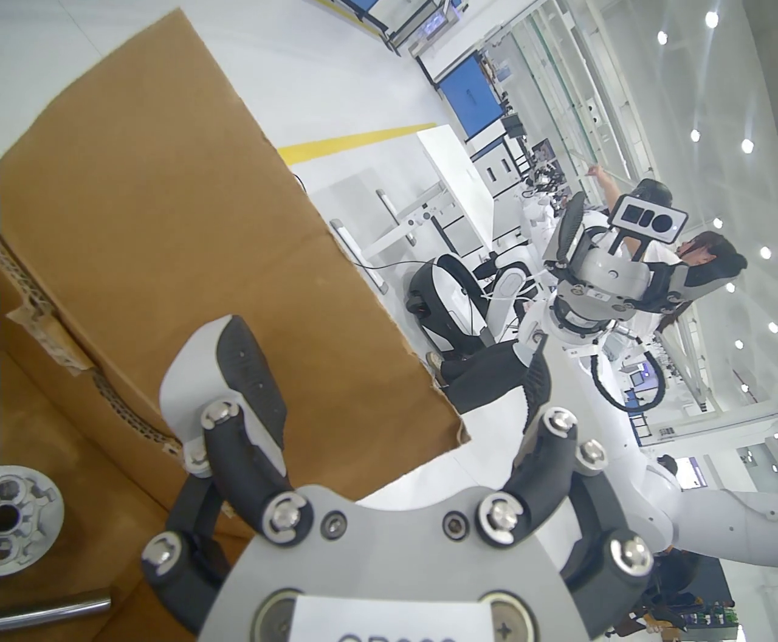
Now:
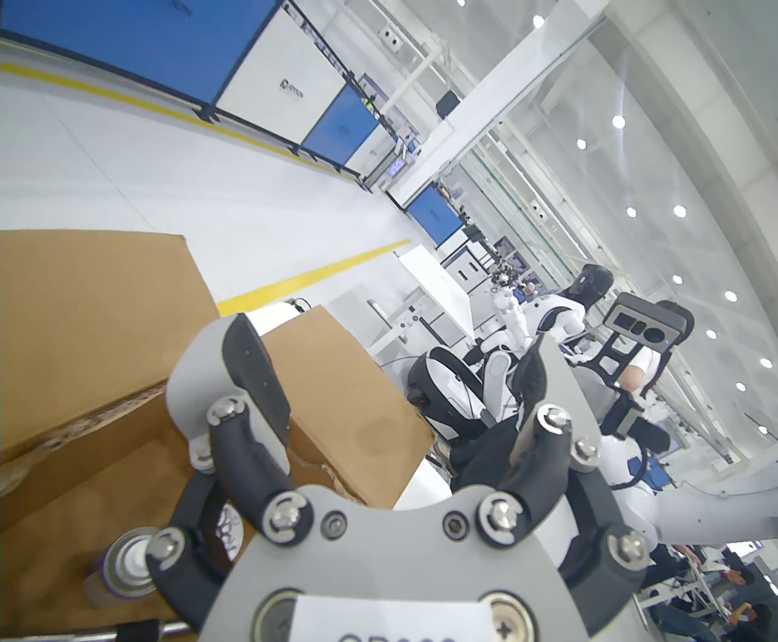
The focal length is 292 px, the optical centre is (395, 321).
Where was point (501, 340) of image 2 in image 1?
[520, 256]
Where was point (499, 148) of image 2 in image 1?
[565, 22]
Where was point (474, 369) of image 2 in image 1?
[482, 284]
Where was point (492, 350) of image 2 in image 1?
[507, 266]
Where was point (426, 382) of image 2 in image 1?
[429, 291]
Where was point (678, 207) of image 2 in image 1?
[747, 140]
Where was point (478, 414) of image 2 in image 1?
[477, 332]
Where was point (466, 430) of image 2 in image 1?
[462, 345]
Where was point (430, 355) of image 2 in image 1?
[438, 262]
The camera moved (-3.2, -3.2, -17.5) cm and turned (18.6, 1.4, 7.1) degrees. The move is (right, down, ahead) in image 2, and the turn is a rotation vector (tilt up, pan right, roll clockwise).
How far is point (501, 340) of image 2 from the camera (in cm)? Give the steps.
Match in image 1: (520, 256)
Lens distortion: small
With the camera's turn undone = (520, 256) rotated by (-18.6, -1.4, -7.1) degrees = (506, 338)
Disparity in x = 506 - 501 = 5 px, too small to triangulate
Depth by eye: about 191.9 cm
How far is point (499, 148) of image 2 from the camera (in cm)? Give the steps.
Match in image 1: (565, 22)
Lens distortion: too large to triangulate
Depth by eye: about 737.4 cm
